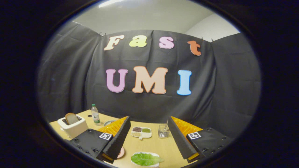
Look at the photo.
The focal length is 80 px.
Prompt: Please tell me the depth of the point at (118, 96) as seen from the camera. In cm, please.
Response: The distance between the lens and the point at (118, 96) is 83.5 centimetres.

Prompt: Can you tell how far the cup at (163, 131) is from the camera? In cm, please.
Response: In camera coordinates, the cup at (163, 131) has a depth of 47.7 centimetres.

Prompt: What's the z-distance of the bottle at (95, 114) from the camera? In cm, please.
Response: Looking through the camera, the bottle at (95, 114) is about 48.0 centimetres away.

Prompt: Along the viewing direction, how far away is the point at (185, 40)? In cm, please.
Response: The scene depth at the point at (185, 40) is 77.4 centimetres.

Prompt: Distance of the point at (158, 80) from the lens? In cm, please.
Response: By my estimate, the point at (158, 80) is 80.7 centimetres from the camera.

